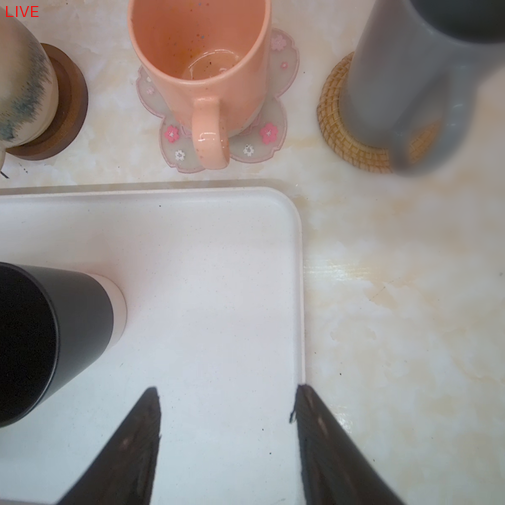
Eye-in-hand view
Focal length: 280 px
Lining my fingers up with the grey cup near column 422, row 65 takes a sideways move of 10 cm right.
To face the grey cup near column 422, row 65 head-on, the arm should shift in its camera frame up.
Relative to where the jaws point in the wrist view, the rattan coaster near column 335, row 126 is 6 cm up.
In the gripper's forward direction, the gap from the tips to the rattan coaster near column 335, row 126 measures 20 cm.
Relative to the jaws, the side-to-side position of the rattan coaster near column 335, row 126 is 10 cm right.
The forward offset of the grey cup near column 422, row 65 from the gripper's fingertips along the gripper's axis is 11 cm.
